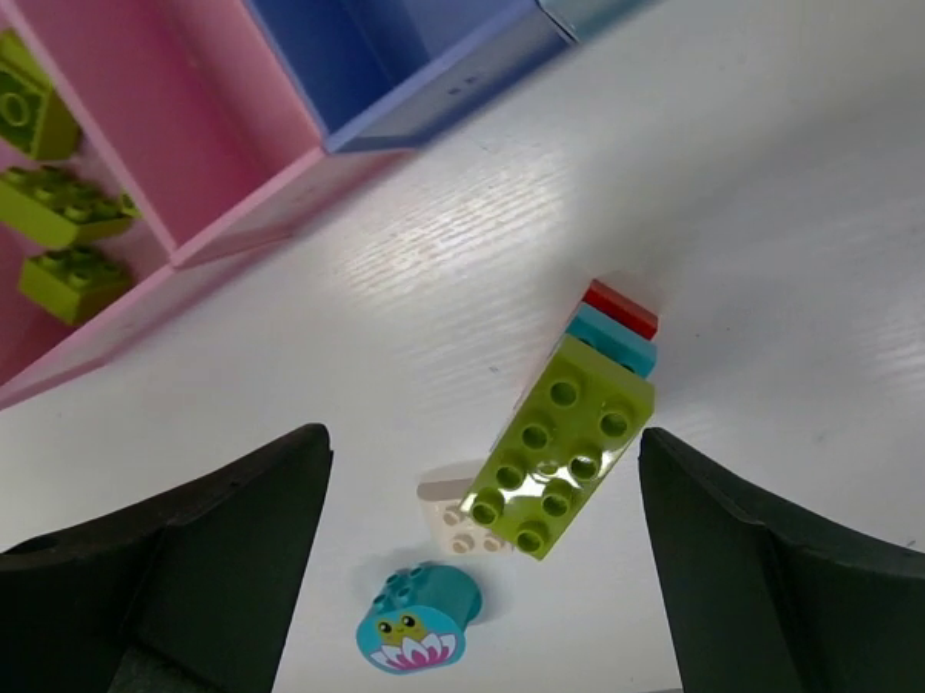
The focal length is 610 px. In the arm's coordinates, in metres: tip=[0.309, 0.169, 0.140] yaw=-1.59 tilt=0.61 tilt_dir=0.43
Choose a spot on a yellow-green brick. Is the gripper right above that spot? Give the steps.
Yellow-green brick: at (72, 283)
Where the gripper would land: (511, 403)
Offset right in the picture ≈ -0.230 m
Offset up in the picture ≈ 0.013 m
Picture right, in the arm's axes = (cos(yaw), sin(yaw)) = (cos(-1.59), sin(-1.59)) = (-0.019, -1.000)
Picture up, in the arm's axes = (-sin(yaw), cos(yaw)) = (1.000, -0.019)
Move = offset right × picture right + offset up × picture up = -0.230 × (-0.019, -1.000) + 0.013 × (1.000, -0.019) = (0.017, 0.230) m
Target = tip + move = (0.309, 0.169) + (0.017, 0.230) = (0.326, 0.399) m
Length of the move = √(0.017² + 0.230²) = 0.231 m
Lined up (within 0.02 m)? 0.231 ≥ 0.02, so no
